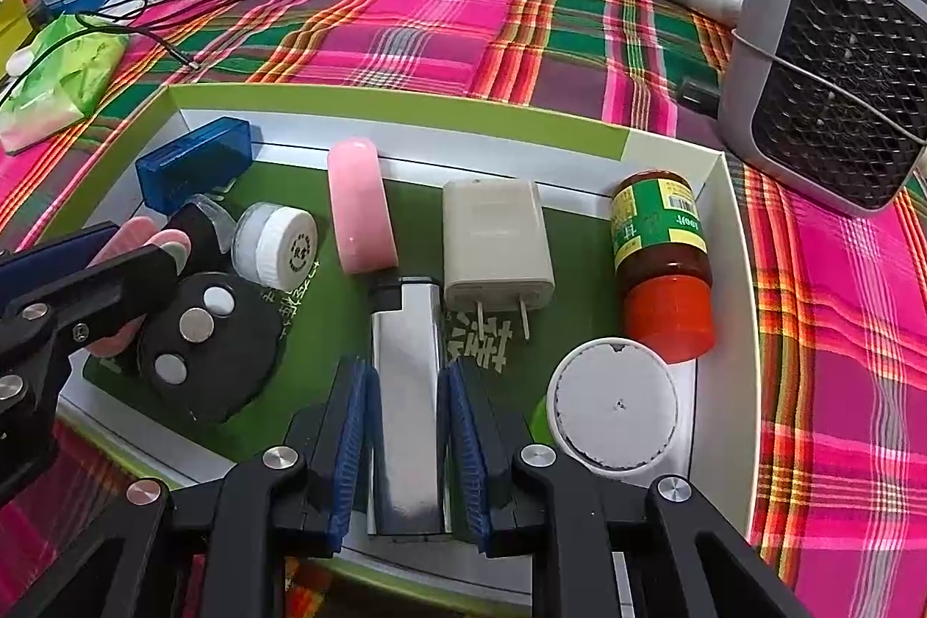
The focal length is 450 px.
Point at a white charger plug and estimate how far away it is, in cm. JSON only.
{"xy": [495, 242], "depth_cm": 13.1}
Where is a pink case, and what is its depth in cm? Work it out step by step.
Location: (362, 217)
Edges: (330, 211), (387, 201)
Apparent span = √((387 − 330)² + (211 − 201)²) = 58 px
True span ≈ 1.8 cm
Distance from the camera = focal length × true span ÷ apparent span = 450 × 1.8 ÷ 58 = 14.0 cm
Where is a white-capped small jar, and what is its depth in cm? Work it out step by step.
Location: (274, 242)
Edges: (264, 286), (285, 205)
Apparent span = √((285 − 264)² + (286 − 205)²) = 84 px
True span ≈ 2.6 cm
Distance from the camera = focal length × true span ÷ apparent span = 450 × 2.6 ÷ 84 = 13.9 cm
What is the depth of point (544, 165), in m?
0.16
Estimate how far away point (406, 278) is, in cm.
13.7
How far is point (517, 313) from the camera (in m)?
0.14
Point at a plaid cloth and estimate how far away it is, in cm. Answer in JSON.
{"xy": [443, 13], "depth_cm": 27.4}
